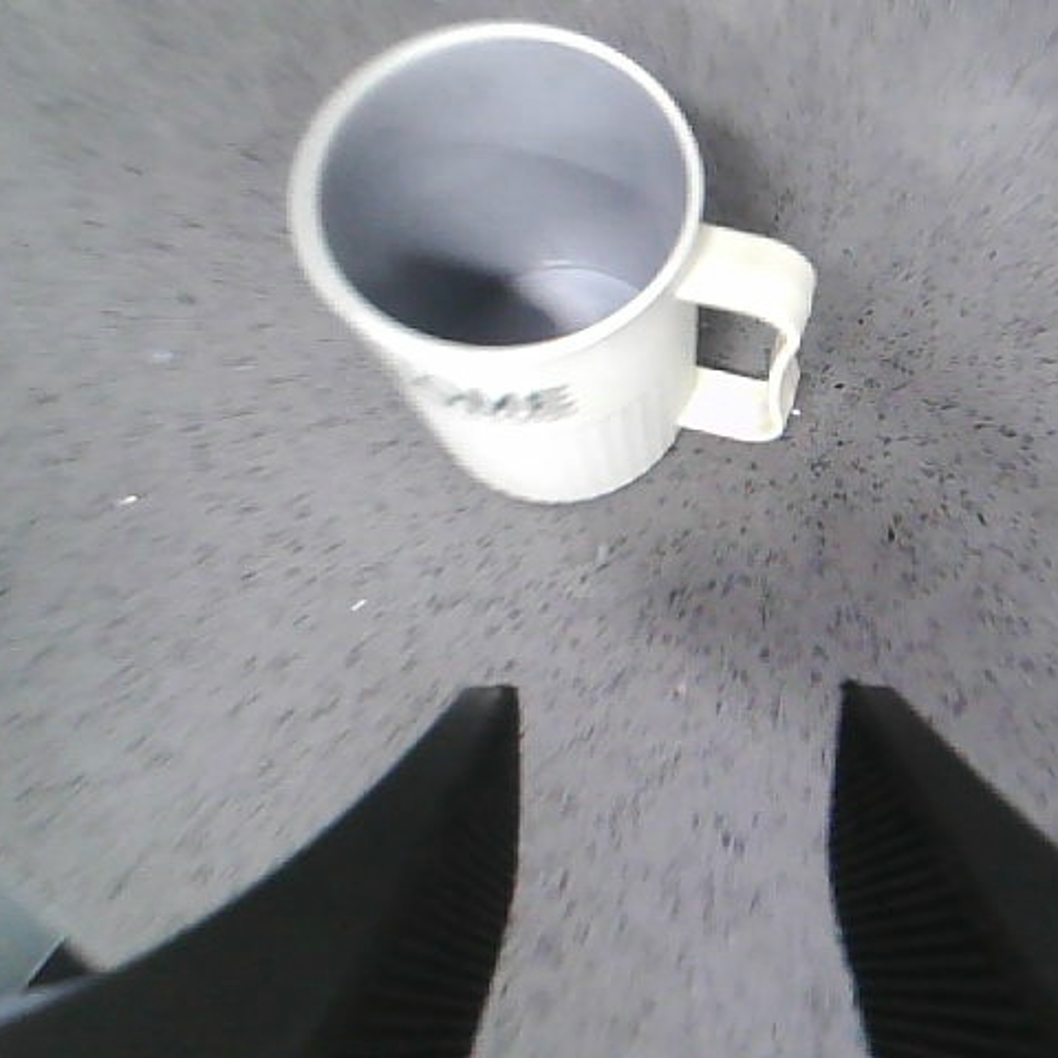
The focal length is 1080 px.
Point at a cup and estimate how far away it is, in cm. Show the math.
Location: (497, 186)
Edge pixels: (379, 57), (686, 427)
Apparent span = √((686 - 379)² + (427 - 57)²) = 481 px
Real span ≈ 12.0 cm
Depth = focal length × real span / apparent span = 1080 × 12.0 / 481 = 26.9 cm
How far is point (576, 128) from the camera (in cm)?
27.1
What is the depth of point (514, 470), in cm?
28.3
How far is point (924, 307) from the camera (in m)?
0.331
